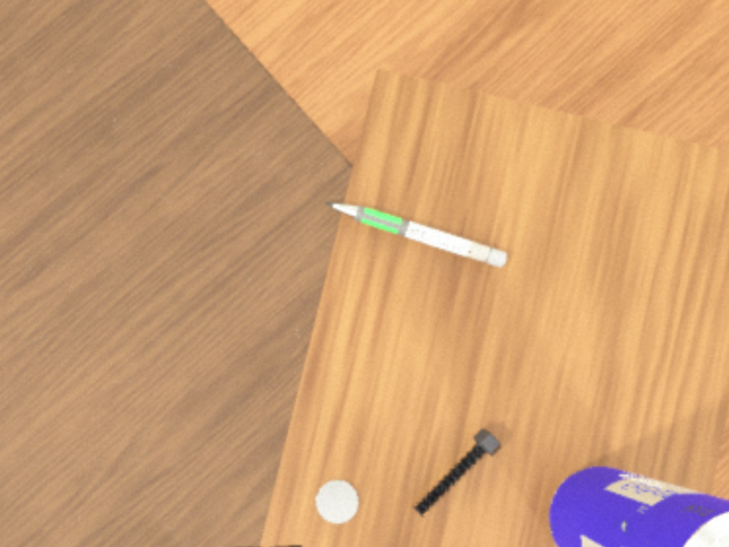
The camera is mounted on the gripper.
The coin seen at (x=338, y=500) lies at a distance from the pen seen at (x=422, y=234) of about 14.5 centimeters.
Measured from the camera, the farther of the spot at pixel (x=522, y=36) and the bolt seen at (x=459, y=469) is the spot at pixel (x=522, y=36).
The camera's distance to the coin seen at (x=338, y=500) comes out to 34.7 centimeters.
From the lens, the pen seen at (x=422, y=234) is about 36.6 centimeters away.
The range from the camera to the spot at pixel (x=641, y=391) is 36.8 centimeters.
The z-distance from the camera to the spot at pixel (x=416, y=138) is 38.3 centimeters.
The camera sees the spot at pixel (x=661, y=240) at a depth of 38.2 centimeters.
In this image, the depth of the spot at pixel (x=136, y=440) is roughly 34.8 centimeters.
